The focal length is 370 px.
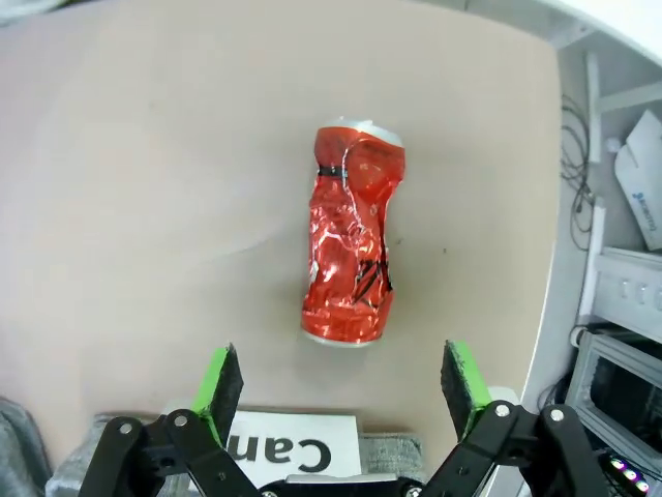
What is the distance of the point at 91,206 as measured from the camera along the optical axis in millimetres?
231

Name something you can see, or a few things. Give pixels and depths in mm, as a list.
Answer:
- red can [353,246]: 204 mm

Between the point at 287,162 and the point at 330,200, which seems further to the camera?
the point at 287,162

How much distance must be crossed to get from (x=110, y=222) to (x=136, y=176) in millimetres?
38

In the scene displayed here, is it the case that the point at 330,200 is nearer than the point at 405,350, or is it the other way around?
the point at 330,200

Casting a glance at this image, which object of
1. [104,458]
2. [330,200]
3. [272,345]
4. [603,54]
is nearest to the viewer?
[104,458]

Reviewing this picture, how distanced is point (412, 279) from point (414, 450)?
0.426 feet

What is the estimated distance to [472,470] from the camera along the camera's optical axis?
7.4cm

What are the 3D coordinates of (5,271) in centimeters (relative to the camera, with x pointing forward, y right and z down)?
(23.2, -27.6, 1.3)

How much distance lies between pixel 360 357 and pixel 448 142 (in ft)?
0.531

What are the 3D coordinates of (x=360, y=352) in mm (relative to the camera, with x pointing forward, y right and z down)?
(258, 20, 67)

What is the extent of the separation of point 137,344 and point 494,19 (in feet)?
1.210

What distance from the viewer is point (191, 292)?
0.245m

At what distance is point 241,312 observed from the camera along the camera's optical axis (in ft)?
0.816

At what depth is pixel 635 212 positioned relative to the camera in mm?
1124

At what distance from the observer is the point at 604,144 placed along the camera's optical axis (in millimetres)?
1121

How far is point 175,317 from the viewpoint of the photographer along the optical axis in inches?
9.70

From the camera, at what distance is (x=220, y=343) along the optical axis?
0.824 feet
